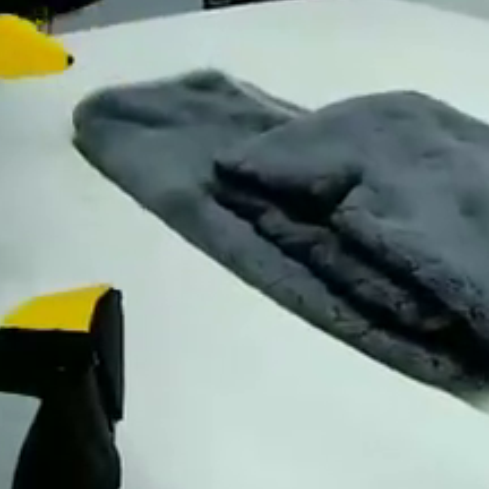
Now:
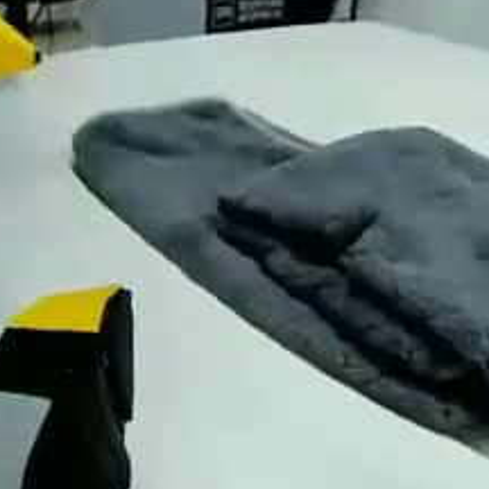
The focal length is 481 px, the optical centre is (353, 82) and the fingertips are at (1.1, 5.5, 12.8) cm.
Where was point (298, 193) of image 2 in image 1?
[286, 155]
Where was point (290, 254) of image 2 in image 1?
[283, 214]
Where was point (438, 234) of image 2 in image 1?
[424, 192]
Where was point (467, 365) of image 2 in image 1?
[452, 315]
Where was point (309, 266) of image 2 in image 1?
[301, 224]
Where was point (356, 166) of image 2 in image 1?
[343, 128]
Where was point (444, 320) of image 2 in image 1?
[428, 271]
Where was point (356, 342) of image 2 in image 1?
[346, 297]
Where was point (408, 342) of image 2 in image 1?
[395, 294]
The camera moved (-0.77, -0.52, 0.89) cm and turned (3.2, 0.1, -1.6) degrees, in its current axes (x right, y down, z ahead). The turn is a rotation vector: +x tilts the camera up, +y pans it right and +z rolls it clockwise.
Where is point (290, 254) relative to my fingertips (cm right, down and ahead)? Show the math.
Same point in image 1: (283, 214)
Lens distortion: small
Without the rotation = (283, 214) rotated by (-3.2, -0.1, 1.6) degrees = (277, 241)
Parallax in x = 277 - 290 = -13 px
Pixels from centre = 277 - 353 = -76 px
Depth = (focal length · move right - pixels from centre · move ahead) / parallax = (481 · (-0.77) - (-76) · 0.89) / (-13) = (-370.37 - (-67.64)) / (-13) = -302.73 / (-13) = 23.3 cm
Right of the camera ≈ -3.2 cm
Down from the camera ≈ 8.8 cm
From the fingertips = (right, down, depth) - fingertips = (-3.2, 8.8, 23.3) - (1.1, 5.5, 12.8) = (-4.3, 3.3, 10.5) cm
Would closing now pinch that exact spot? no
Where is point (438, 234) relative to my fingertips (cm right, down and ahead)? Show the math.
Same point in image 1: (424, 192)
Lens distortion: too large to triangulate
Depth ≈ 23.7 cm
Right of the camera ≈ 4.4 cm
Down from the camera ≈ 7.9 cm
From the fingertips = (right, down, depth) - fingertips = (4.4, 7.9, 23.7) - (1.1, 5.5, 12.8) = (3.3, 2.4, 10.9) cm
Would closing now pinch that exact spot? no
